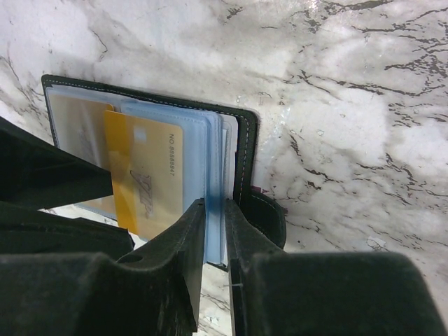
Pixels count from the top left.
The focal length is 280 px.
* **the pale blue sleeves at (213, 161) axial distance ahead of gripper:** 14 mm
